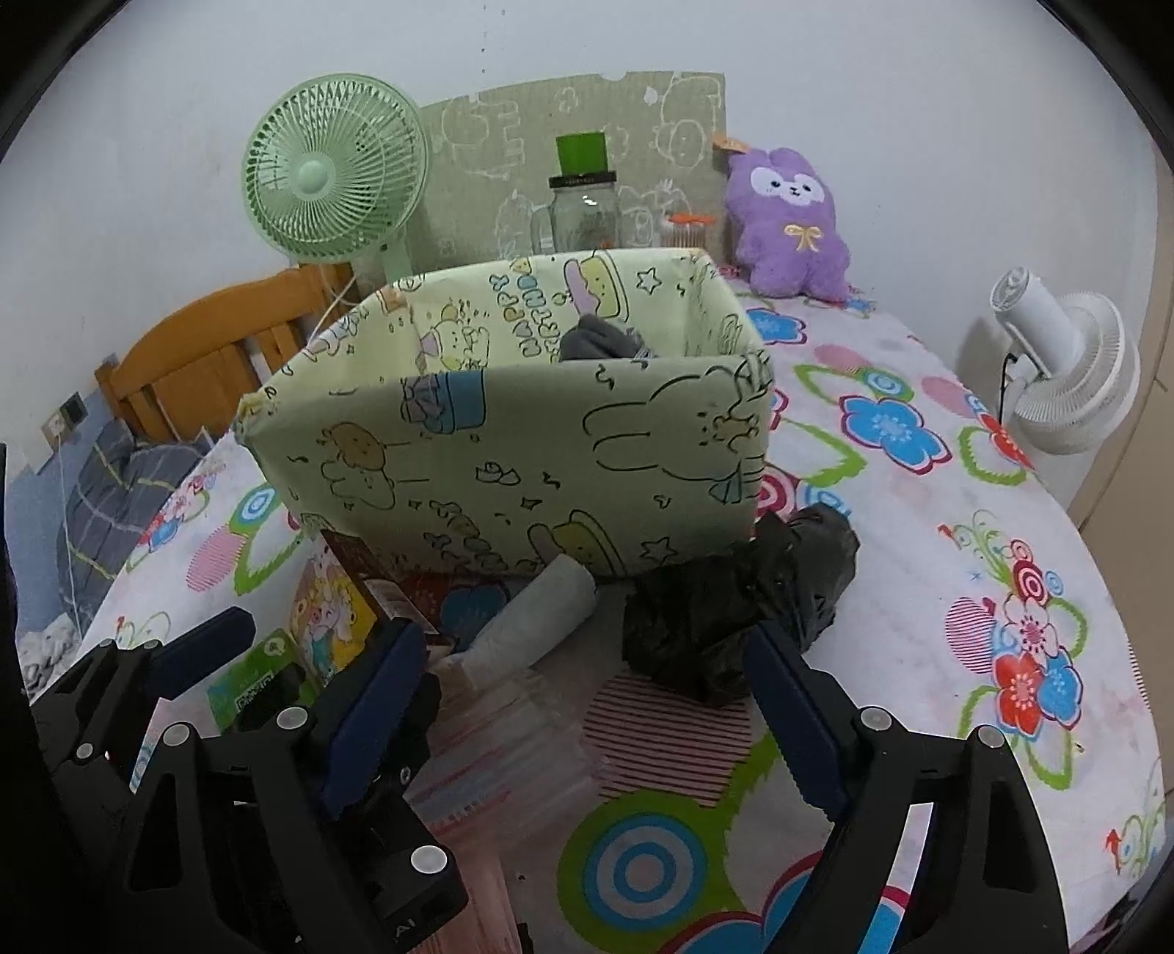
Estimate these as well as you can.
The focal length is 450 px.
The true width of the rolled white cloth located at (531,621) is 2.2 centimeters.
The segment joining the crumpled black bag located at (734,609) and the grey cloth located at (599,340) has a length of 15.6 centimeters.
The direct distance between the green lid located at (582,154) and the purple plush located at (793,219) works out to 23.5 centimeters.
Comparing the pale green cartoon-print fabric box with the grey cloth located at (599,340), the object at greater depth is the grey cloth.
